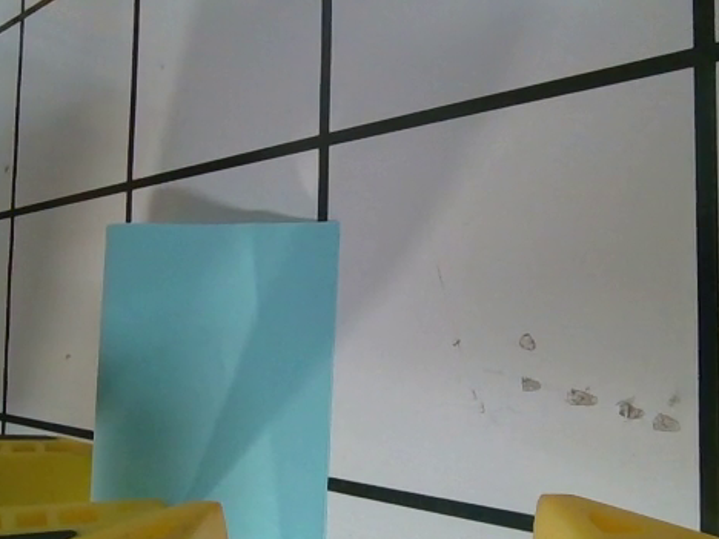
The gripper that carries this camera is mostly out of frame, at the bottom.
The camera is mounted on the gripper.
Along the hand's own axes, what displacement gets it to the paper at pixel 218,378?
left by 0.050 m, down by 0.038 m, forward by 0.100 m
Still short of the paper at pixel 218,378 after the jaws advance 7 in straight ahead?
no
